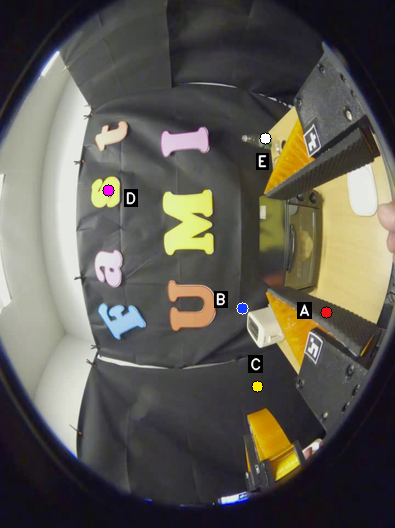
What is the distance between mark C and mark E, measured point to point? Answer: 51.8 inches or so.
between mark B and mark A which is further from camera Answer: Mark B.
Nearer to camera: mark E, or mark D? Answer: Mark E, I think.
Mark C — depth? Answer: About 30.1 inches from the camera.
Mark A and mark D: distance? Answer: Best guess: 46.4 inches.
